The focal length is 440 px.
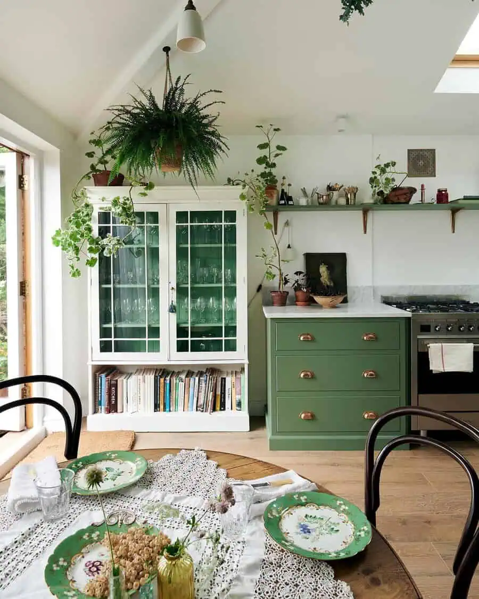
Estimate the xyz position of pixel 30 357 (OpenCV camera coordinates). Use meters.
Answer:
(-1.54, 0.43, 3.25)

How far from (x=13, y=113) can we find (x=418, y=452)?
3.38 meters

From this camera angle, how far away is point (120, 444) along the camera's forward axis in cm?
311

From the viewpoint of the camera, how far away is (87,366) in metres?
3.74

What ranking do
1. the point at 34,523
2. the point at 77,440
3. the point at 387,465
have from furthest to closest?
1. the point at 387,465
2. the point at 77,440
3. the point at 34,523

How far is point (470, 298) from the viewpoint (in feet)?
12.2

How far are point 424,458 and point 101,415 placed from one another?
2.35 meters

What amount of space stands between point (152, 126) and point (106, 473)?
6.43 ft

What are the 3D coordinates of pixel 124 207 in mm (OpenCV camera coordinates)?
(-824, -655, 3162)

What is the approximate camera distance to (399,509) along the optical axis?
2.31m

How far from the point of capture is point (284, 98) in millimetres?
3299

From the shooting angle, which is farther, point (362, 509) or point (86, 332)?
point (86, 332)

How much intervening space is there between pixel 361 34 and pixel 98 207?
214cm

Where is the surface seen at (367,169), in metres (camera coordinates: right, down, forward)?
(1.07, -1.09, 3.69)

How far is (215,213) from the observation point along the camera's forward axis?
11.1ft

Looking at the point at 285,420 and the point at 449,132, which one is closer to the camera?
the point at 285,420

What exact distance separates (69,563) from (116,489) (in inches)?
11.6

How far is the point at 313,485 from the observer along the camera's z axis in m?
1.20

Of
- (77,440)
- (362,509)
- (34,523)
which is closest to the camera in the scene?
(34,523)

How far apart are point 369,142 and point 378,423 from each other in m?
2.99

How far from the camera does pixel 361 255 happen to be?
3717 mm

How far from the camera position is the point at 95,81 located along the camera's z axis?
9.75 feet
